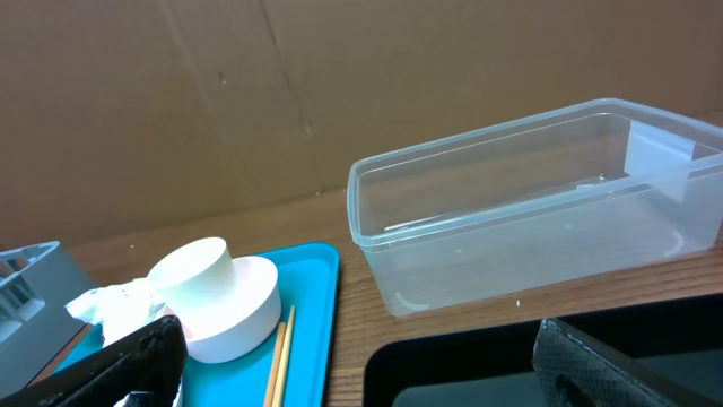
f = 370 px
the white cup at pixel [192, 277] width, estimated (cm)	7.0
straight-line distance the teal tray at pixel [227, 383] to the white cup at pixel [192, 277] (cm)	10.0
